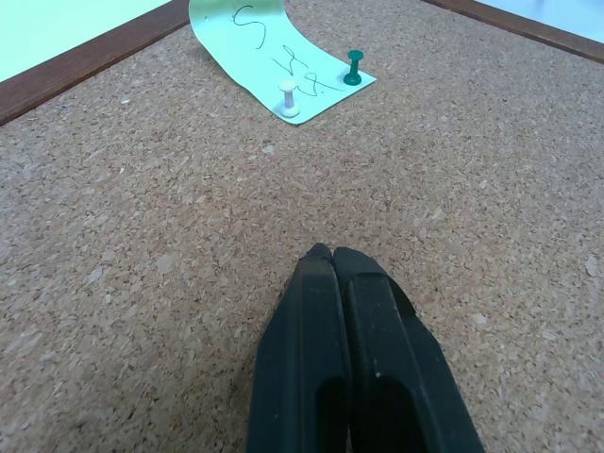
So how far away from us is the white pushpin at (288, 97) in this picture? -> 13.9 centimetres
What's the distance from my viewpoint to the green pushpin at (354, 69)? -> 15.6 centimetres
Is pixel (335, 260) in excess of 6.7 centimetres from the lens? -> yes
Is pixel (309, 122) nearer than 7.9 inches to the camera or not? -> yes
